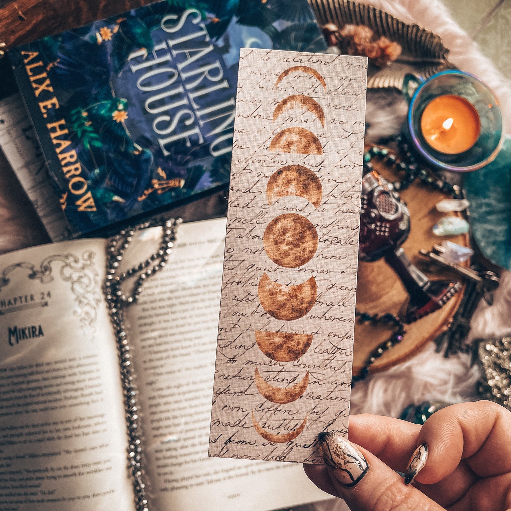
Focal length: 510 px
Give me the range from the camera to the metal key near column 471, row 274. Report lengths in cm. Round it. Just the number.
31
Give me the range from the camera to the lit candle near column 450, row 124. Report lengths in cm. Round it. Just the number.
31
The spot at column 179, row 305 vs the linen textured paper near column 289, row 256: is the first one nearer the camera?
no
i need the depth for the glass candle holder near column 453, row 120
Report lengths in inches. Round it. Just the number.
13
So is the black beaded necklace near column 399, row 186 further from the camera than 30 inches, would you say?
no
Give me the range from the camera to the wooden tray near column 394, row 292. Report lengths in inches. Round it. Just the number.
12
